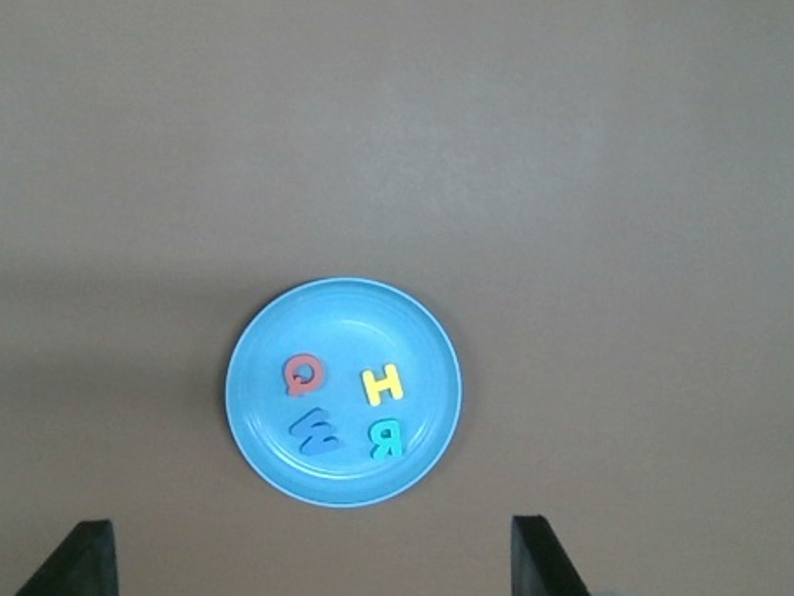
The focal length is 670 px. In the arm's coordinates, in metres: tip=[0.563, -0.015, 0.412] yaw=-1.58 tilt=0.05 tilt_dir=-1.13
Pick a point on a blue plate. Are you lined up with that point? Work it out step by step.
Blue plate: pixel (330, 318)
Spot straight below the gripper: (321, 308)
Error right in the image ≈ 0.008 m
Error up in the image ≈ -0.010 m
Image right, in the arm's axes = (cos(yaw), sin(yaw)) = (cos(-1.58), sin(-1.58)) = (-0.009, -1.000)
Image up, in the arm's axes = (-sin(yaw), cos(yaw)) = (1.000, -0.009)
Move = error right × image right + error up × image up = 0.008 × (-0.009, -1.000) + (-0.010) × (1.000, -0.009) = (-0.010, -0.008) m
New position = tip + move = (0.563, -0.015) + (-0.010, -0.008) = (0.553, -0.023) m
Length of the move = √((-0.010)² + (-0.008)²) = 0.013 m
Lined up (within 0.02 m)? 0.013 < 0.02, so yes
